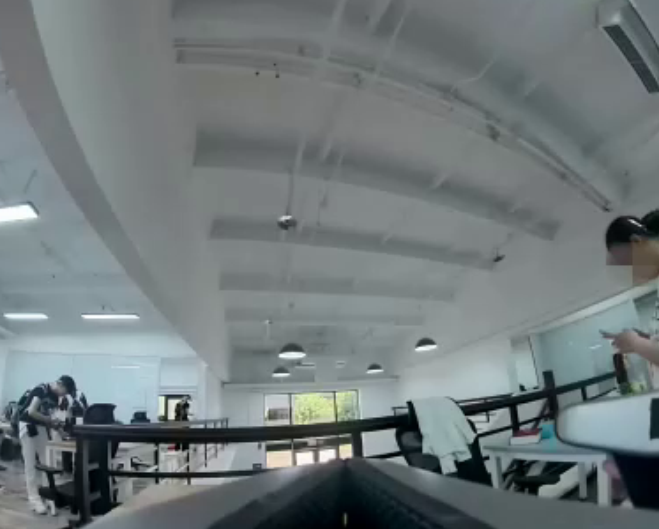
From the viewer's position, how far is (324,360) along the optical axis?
6023 mm

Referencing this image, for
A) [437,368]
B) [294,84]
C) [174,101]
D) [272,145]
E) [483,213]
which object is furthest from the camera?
[437,368]

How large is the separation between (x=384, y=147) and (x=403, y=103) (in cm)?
78.1

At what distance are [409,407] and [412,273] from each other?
4.379 meters

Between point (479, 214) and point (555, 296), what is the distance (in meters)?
2.185

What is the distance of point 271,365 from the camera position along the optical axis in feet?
19.419

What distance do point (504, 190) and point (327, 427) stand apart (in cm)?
377.9

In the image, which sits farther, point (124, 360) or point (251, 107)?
point (124, 360)

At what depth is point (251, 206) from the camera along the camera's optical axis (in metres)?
3.665

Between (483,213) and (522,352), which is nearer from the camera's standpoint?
(483,213)

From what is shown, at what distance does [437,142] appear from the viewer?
2.801 meters

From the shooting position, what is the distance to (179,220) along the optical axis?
2.559 m

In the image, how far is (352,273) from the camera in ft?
17.440

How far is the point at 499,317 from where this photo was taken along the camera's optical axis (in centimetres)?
481.1

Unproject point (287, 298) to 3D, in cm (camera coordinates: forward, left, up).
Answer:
(569.3, 92.0, -70.9)

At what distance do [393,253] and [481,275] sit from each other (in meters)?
2.480

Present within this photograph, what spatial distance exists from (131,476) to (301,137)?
2.868 metres

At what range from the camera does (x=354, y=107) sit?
2.469 meters

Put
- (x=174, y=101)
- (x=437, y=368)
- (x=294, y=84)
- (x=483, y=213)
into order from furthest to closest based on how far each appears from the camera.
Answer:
(x=437, y=368), (x=483, y=213), (x=294, y=84), (x=174, y=101)

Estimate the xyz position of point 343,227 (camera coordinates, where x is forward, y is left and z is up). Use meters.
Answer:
(4.221, -0.218, 0.584)

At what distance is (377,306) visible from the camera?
6268 mm

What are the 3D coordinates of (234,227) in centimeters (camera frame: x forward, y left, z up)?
(399.2, 143.3, 59.0)

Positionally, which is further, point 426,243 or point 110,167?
point 426,243
